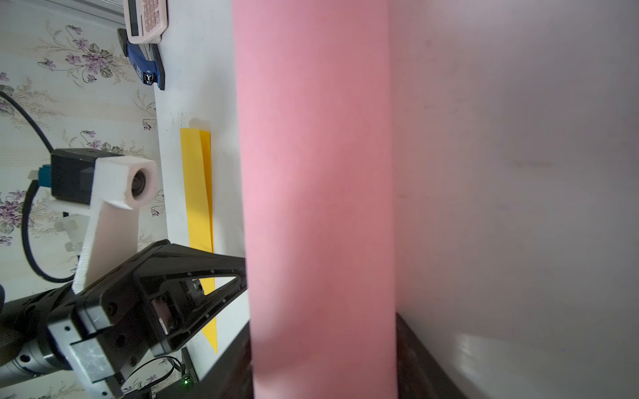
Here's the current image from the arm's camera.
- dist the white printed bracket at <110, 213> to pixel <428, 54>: 8 inches.
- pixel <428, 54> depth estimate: 3 inches.
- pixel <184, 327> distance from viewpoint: 6 inches.
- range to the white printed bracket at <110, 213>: 6 inches.
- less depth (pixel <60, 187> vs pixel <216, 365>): Pixel <216, 365>.
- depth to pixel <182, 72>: 12 inches.
